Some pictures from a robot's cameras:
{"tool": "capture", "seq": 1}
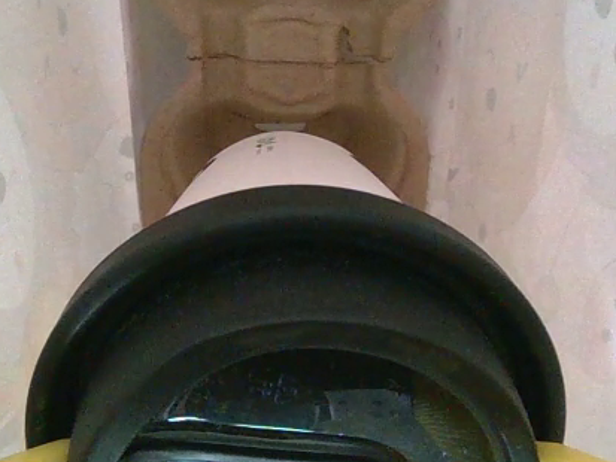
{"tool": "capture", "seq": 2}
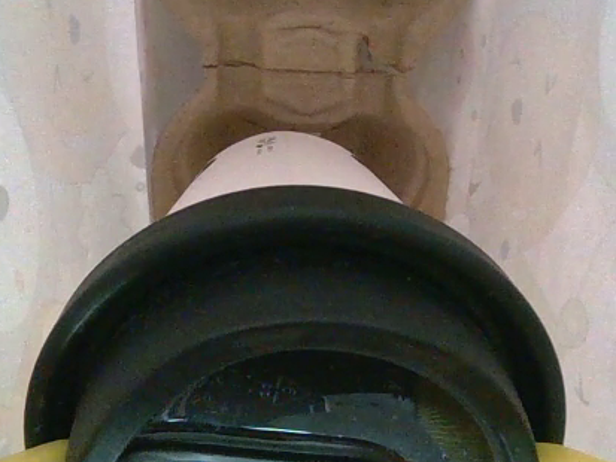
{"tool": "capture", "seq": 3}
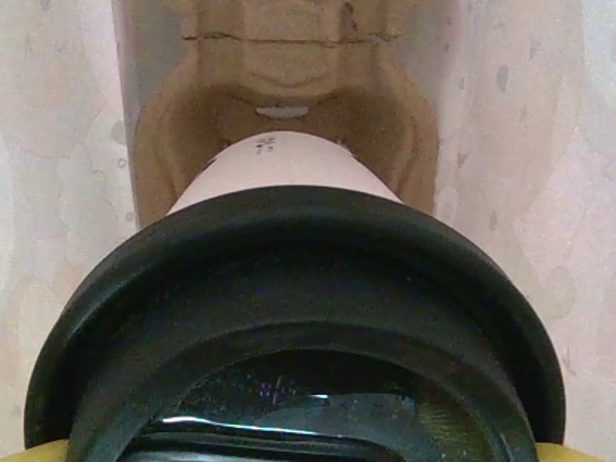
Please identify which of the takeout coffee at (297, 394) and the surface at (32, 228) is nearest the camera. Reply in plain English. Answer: Of the takeout coffee at (297, 394) and the surface at (32, 228), nearest the camera position is the takeout coffee at (297, 394).
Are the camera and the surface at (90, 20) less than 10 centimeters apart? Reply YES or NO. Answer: NO
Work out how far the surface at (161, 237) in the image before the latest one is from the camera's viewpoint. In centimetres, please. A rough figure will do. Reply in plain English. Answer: Along the camera's viewing axis, the surface at (161, 237) in the image before the latest one is 7 centimeters out.
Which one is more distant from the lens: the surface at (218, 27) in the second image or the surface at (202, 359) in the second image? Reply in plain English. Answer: As for the surface at (218, 27) in the second image and the surface at (202, 359) in the second image, the farther away is the surface at (218, 27) in the second image.
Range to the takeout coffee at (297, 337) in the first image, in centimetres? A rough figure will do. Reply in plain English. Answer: The photo places the takeout coffee at (297, 337) in the first image at a depth of 7 centimeters.
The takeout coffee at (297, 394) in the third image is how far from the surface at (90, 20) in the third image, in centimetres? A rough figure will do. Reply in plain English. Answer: distance from the surface at (90, 20) in the third image to the takeout coffee at (297, 394) in the third image is roughly 13 centimeters
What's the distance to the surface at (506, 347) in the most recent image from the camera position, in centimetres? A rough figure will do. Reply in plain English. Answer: The surface at (506, 347) in the most recent image has a depth from the camera of 8 centimeters.
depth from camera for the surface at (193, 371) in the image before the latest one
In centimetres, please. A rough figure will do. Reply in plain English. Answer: By my estimate, the surface at (193, 371) in the image before the latest one is 6 centimeters from the camera.
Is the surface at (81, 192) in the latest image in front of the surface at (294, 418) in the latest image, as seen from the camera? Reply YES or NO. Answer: NO
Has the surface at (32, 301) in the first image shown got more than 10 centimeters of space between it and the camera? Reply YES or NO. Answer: YES
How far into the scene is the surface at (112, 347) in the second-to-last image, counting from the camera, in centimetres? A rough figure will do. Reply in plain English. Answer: Relative to the camera, the surface at (112, 347) in the second-to-last image sits at a depth of 8 centimeters.
